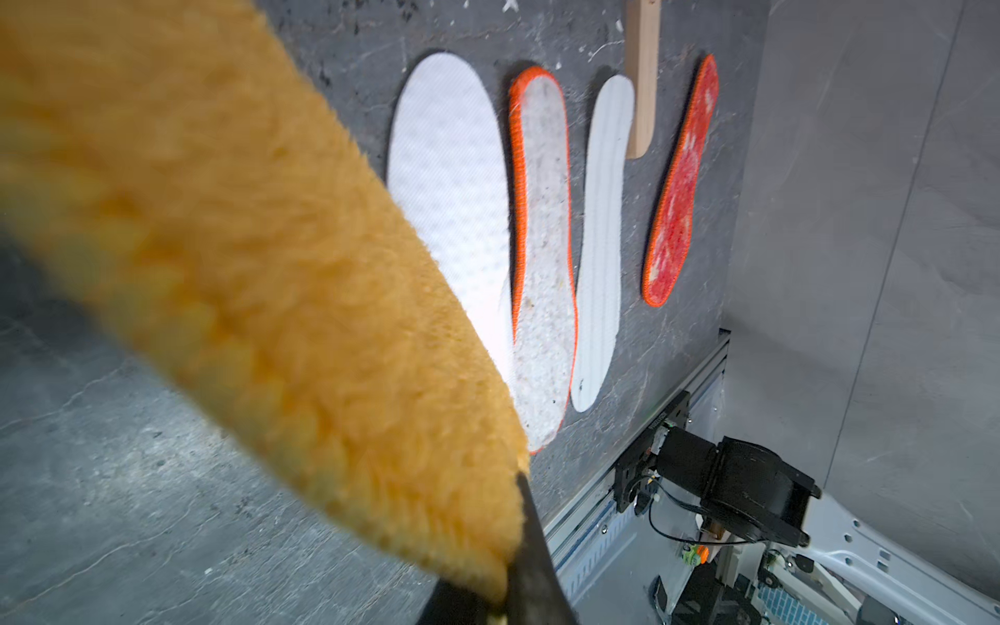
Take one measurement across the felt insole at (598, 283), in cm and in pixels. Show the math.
True span ≈ 24.9 cm
Endpoints: (590, 406), (613, 76)
Apparent span = sqrt((613 - 590)^2 + (406 - 76)^2) = 331 px
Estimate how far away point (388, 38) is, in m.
0.144
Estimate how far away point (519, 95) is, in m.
0.182
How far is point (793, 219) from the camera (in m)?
0.555
